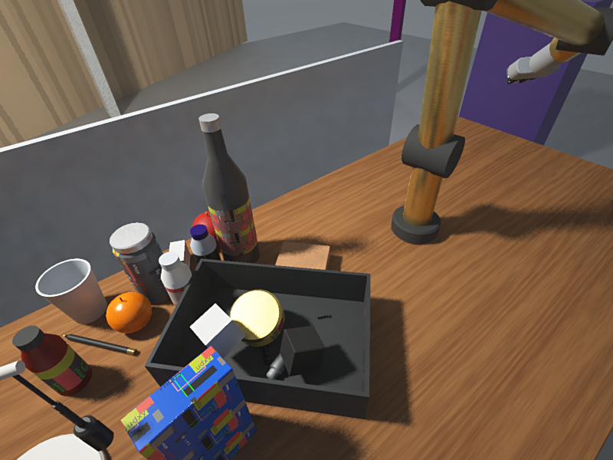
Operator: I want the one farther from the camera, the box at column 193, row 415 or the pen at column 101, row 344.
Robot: pen
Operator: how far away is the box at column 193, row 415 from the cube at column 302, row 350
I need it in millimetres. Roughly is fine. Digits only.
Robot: 175
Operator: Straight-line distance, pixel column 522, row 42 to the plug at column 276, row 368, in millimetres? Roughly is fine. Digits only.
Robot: 1996
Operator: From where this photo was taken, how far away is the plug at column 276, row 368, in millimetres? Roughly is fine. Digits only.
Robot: 496
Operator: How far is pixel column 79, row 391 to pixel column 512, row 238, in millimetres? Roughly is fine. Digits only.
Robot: 840
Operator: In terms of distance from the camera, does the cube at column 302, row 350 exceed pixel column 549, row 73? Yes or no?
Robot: no
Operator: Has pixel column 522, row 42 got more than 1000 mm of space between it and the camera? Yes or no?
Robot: yes
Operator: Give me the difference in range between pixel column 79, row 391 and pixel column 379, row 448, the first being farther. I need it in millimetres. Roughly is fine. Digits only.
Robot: 69
